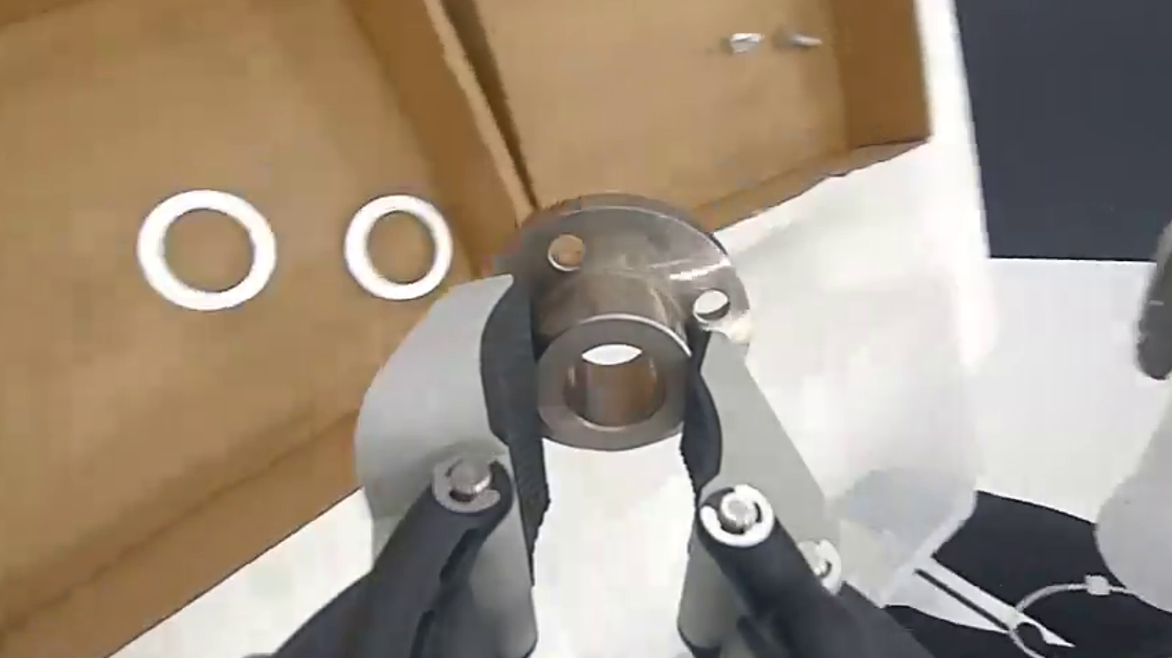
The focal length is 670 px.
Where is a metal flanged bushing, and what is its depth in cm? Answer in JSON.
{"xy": [616, 274], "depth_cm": 12.2}
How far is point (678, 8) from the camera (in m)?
0.405
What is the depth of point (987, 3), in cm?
103.3
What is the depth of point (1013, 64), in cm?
104.4
